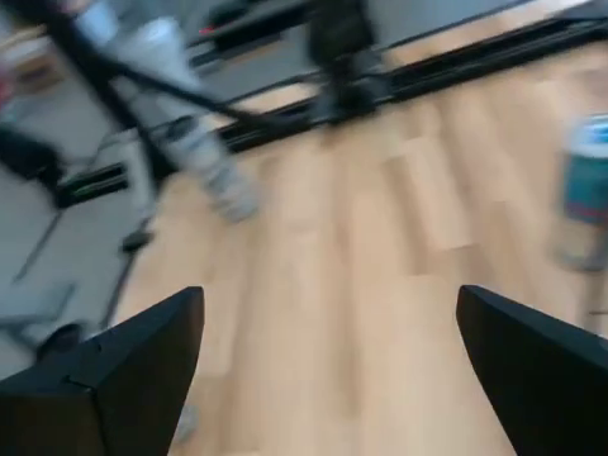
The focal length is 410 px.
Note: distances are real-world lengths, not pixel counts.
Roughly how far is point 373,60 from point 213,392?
539 mm

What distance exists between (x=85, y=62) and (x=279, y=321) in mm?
491

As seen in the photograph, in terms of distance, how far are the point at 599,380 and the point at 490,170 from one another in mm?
466

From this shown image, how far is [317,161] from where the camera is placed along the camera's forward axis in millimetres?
621

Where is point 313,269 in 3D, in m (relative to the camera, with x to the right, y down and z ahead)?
(0.011, 0.049, 0.483)

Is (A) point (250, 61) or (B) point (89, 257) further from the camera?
(B) point (89, 257)

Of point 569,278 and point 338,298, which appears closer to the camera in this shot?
point 569,278

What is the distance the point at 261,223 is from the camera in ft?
1.871

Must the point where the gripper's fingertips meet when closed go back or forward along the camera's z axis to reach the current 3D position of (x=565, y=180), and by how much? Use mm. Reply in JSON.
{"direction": "forward", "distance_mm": 208}

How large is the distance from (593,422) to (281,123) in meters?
0.653

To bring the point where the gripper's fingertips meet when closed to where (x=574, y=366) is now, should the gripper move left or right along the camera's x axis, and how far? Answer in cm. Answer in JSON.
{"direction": "right", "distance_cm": 3.7}

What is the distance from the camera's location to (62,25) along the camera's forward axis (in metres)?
0.571

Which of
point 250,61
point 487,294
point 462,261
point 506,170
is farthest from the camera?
point 250,61

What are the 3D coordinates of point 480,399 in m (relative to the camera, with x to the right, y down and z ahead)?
(0.142, 0.138, 0.328)

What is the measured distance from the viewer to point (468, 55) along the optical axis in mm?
639

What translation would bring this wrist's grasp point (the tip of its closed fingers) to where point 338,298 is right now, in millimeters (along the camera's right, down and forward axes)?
(29, 57, 333)

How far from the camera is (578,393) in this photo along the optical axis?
6.8 cm

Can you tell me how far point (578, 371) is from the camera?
6.8 cm

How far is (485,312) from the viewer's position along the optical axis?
9.3 centimetres

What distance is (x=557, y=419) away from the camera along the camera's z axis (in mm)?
73

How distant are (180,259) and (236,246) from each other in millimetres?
90

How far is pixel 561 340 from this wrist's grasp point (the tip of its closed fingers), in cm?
5.2

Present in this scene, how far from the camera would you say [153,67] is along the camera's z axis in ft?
2.117

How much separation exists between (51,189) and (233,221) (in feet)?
1.497

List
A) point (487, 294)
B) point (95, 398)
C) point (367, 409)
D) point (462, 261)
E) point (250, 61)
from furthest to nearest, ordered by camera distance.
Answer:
point (250, 61), point (462, 261), point (367, 409), point (487, 294), point (95, 398)

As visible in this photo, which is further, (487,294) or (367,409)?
(367,409)

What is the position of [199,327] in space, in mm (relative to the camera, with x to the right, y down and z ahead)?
(-26, 25, 102)
